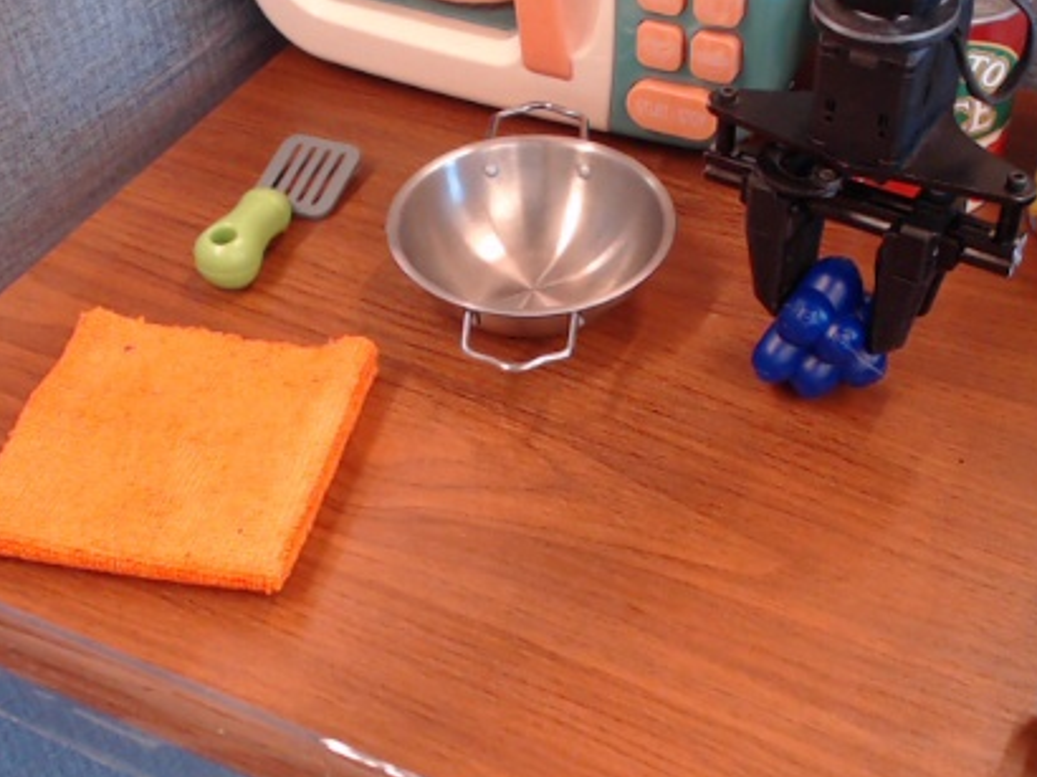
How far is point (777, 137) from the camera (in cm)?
45.7
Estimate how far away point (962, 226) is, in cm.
45.0
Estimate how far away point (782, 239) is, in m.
0.474
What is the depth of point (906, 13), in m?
0.406
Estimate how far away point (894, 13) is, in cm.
40.8
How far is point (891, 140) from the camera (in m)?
0.433
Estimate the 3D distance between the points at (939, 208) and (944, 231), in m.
0.008
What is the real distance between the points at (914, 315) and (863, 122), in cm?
6.3
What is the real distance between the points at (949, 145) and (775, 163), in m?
0.052
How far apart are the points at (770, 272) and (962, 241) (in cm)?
6.3
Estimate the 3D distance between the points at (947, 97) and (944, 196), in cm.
3.2
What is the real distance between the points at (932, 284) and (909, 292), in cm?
0.8
